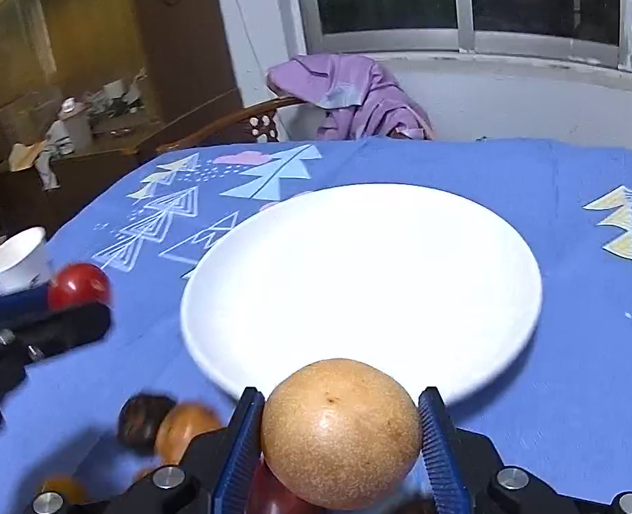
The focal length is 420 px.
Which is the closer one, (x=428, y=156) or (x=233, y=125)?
(x=428, y=156)

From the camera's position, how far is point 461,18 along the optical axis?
114.1 centimetres

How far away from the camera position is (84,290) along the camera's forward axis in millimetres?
159

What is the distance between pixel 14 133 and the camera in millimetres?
1523

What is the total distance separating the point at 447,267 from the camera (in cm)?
32.5

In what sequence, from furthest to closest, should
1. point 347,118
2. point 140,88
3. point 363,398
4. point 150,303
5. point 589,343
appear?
point 140,88 → point 347,118 → point 150,303 → point 589,343 → point 363,398

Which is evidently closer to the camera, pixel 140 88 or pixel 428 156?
pixel 428 156

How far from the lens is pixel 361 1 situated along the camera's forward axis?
4.206 ft

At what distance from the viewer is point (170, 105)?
1190mm

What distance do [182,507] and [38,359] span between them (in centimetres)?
9.8

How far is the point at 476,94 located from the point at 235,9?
2.854ft

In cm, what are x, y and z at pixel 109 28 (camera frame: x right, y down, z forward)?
(-66.1, -73.5, 108.5)

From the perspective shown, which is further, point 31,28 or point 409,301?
point 31,28

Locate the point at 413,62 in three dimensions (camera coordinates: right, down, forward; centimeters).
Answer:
(30.6, -63.6, 124.2)

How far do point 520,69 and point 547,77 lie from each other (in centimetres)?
8.7

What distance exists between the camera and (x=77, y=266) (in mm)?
165

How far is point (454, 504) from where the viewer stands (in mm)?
71

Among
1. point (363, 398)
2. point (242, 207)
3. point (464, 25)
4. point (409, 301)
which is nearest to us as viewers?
point (363, 398)

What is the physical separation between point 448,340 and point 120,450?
9.21 inches

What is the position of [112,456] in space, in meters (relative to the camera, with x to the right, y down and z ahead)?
(-0.140, 0.130, 0.237)

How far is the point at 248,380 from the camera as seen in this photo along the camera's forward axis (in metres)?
0.25

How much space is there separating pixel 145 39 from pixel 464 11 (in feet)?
3.18

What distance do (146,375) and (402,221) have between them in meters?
0.25
